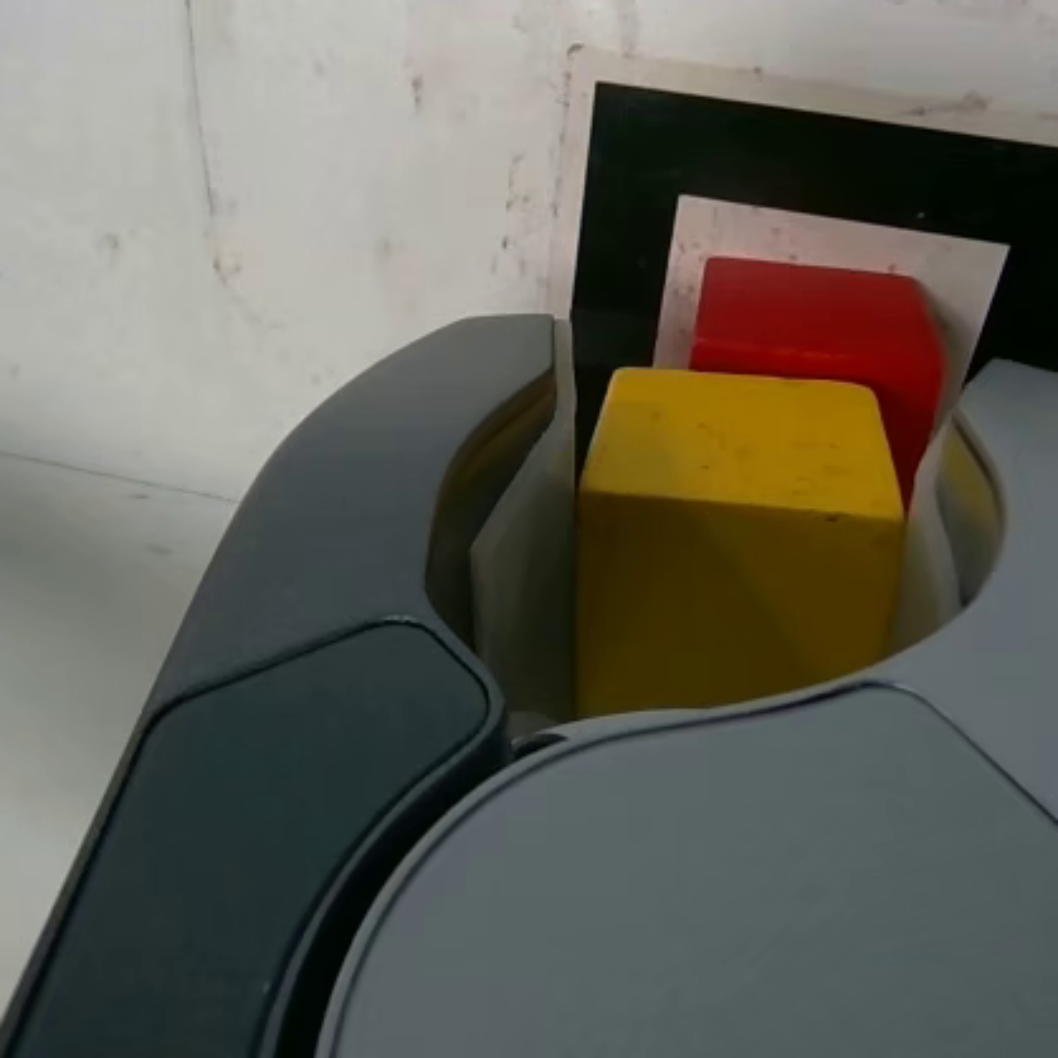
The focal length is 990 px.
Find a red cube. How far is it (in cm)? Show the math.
Location: (790, 322)
Endpoints: (691, 354), (938, 393)
Apparent size = sqrt((938 - 691)^2 + (393 - 354)^2) = 250 px
Physical size: about 3.9 cm
Depth = focal length * physical size / apparent size = 990 * 3.9 / 250 = 15.4 cm
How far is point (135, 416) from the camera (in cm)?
24.0
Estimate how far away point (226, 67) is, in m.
0.192
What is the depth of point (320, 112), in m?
0.193
